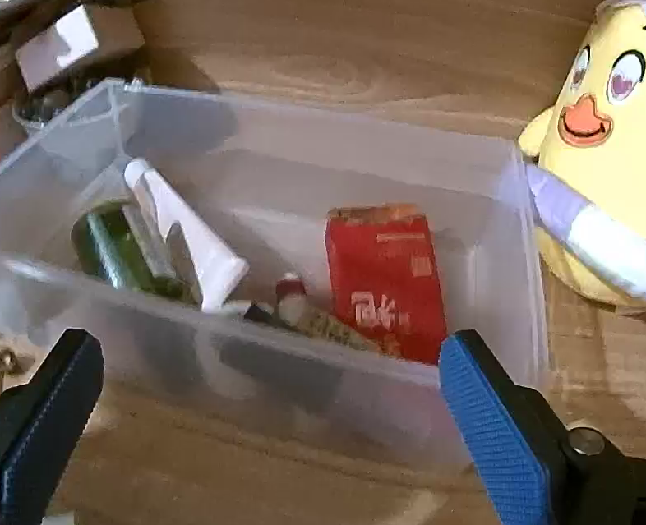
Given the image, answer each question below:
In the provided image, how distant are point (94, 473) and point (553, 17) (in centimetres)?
37.6

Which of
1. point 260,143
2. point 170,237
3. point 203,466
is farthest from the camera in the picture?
point 260,143

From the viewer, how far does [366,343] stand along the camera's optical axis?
0.229 m

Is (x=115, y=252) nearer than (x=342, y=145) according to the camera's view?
Yes

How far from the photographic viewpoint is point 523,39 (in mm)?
307

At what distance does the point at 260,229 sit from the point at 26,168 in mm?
145

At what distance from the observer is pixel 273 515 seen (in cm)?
18.7

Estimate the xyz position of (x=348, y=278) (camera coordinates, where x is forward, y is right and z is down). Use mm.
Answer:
(260, 13, 8)

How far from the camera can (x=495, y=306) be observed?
0.237m

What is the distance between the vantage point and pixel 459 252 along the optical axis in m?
0.309

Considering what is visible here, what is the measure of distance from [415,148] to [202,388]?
171mm

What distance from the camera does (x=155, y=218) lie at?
0.289 metres

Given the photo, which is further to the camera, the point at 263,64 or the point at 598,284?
the point at 263,64

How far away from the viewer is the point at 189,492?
191mm

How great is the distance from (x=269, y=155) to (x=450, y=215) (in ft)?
0.382

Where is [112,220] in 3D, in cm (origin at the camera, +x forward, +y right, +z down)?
(22.8, -10.1, -1.9)

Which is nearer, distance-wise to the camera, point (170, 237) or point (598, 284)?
point (598, 284)

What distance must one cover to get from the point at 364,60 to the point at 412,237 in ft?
0.495

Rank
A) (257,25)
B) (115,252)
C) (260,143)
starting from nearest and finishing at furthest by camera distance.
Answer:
(115,252) → (260,143) → (257,25)

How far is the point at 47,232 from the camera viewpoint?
26.0 centimetres

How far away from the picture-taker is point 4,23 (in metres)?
0.277

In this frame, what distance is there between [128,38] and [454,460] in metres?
0.344

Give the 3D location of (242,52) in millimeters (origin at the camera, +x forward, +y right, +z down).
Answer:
(354, -58, -156)
